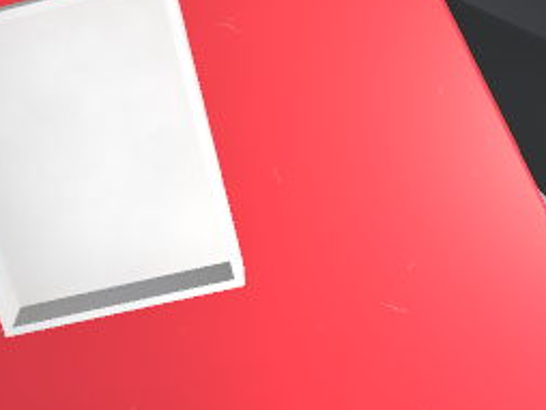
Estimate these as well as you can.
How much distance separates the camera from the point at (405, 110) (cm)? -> roughly 44.3 centimetres
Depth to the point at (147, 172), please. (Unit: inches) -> roughly 17.3 inches
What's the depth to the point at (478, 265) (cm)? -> roughly 47.2 centimetres
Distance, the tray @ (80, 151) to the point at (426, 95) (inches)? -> roughly 6.6 inches
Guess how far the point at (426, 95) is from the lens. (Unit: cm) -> roughly 44.1 centimetres
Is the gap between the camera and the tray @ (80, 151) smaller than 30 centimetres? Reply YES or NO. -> NO
